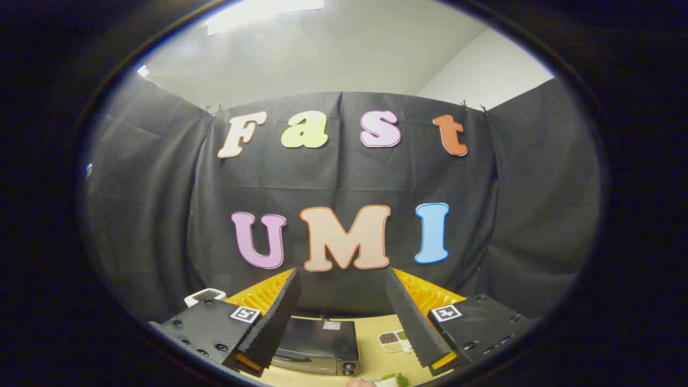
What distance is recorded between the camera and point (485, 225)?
29.33 inches

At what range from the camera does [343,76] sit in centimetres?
169.8

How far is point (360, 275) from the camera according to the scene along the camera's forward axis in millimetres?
712

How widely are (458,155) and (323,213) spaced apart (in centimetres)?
77.5

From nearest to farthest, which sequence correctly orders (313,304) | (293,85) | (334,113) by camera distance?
(313,304)
(334,113)
(293,85)

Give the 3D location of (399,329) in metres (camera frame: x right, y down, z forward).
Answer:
(0.232, 0.667, 0.562)

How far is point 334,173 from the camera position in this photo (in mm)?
752

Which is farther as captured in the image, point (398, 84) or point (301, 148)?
point (398, 84)

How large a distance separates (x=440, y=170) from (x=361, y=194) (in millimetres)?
421

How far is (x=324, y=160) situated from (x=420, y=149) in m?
0.462

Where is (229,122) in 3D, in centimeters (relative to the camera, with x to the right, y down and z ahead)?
(-72.1, -54.6, 79.0)

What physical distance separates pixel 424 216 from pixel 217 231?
1024mm

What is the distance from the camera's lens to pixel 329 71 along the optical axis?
1588mm

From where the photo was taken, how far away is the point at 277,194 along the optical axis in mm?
743

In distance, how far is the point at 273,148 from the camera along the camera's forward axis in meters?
0.770

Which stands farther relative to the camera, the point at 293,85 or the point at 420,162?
the point at 293,85

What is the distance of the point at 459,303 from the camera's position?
64 millimetres

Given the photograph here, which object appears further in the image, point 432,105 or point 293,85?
point 293,85

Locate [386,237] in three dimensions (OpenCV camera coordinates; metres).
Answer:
(0.165, 0.184, 0.730)

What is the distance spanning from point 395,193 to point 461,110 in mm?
830

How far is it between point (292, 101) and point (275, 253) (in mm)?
925

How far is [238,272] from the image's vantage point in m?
0.703

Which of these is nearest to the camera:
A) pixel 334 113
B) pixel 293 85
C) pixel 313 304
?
pixel 313 304
